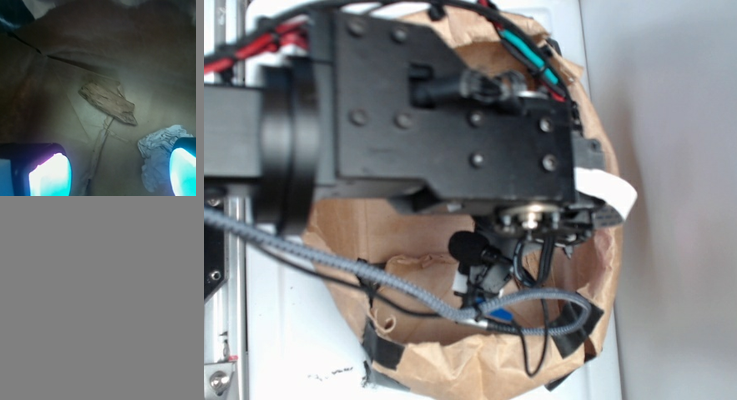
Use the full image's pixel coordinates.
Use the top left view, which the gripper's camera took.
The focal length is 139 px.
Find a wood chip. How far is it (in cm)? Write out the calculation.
Pixel: (108, 102)
Opposite edges: (81, 87), (134, 116)
Span in pixels = sqrt((134 - 81)**2 + (116 - 87)**2) = 60 px
Real span ~ 6.4 cm
Distance = focal length * real span / span in pixels = 139 * 6.4 / 60 = 14.8 cm
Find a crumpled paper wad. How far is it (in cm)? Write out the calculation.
Pixel: (158, 152)
Opposite edges: (142, 181), (172, 125)
Span in pixels = sqrt((172 - 142)**2 + (181 - 125)**2) = 64 px
Real span ~ 5.7 cm
Distance = focal length * real span / span in pixels = 139 * 5.7 / 64 = 12.4 cm
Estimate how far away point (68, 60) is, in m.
0.151
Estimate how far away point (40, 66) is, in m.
0.150
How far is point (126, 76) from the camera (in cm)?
15.2
